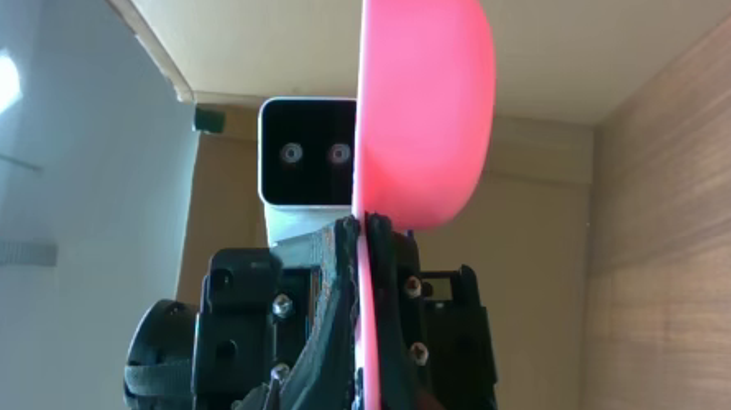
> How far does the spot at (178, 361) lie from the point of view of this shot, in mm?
246mm.
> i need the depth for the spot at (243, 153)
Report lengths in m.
0.98m.
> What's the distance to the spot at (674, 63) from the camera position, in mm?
737mm.
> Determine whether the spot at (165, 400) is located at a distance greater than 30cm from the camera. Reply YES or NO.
NO.
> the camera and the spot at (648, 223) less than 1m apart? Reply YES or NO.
YES.
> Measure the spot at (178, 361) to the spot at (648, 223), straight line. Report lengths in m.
0.70m.
